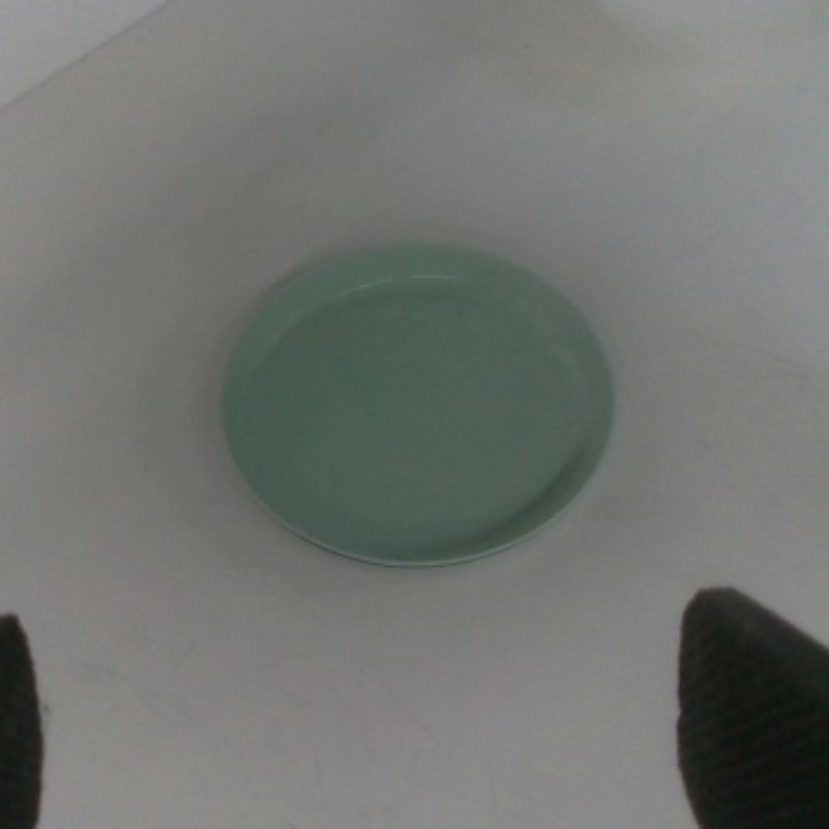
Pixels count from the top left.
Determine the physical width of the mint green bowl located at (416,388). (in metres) about 0.19 metres
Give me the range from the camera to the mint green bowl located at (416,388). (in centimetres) about 54 centimetres
